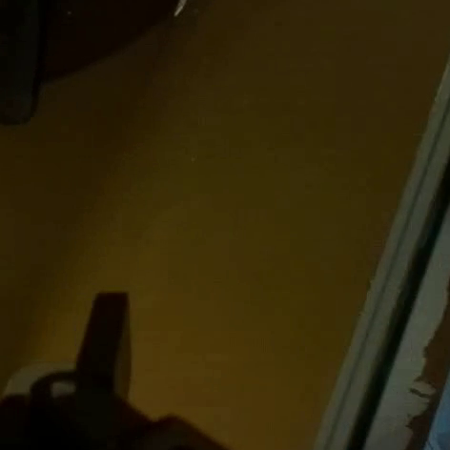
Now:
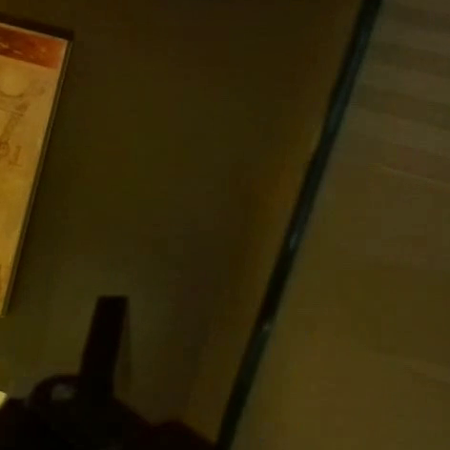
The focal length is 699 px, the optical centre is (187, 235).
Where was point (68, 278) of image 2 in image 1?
out of view
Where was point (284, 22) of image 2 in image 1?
[69, 163]
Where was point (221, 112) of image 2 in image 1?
[3, 234]
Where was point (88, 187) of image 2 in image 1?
out of view
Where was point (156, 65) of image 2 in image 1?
out of view
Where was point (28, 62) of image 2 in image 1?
out of view
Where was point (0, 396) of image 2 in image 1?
out of view
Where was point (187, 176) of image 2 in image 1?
out of view
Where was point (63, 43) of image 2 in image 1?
out of view
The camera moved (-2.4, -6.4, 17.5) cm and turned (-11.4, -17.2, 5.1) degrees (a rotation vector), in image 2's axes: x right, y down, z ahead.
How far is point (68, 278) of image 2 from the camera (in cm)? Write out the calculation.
Match in image 1: out of view, so can't triangulate
Estimated depth ≈ 217.0 cm
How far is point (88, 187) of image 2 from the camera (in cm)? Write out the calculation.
Match in image 1: out of view, so can't triangulate
Estimated depth ≈ 213.6 cm
